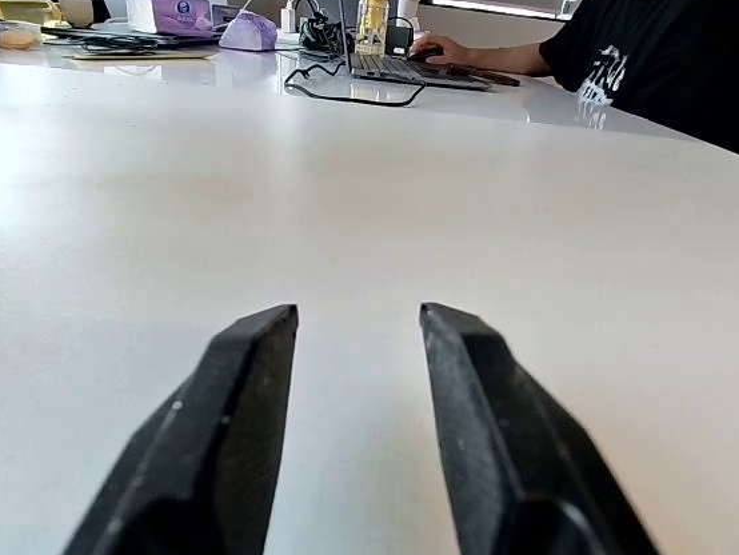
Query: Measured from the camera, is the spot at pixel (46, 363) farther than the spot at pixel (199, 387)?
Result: Yes
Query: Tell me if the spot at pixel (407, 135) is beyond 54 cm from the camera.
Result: No
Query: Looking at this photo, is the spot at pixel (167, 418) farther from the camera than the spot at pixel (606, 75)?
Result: No
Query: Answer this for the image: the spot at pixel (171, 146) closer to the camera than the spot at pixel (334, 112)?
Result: Yes
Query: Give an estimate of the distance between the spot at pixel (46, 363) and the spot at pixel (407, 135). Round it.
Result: Approx. 34 cm
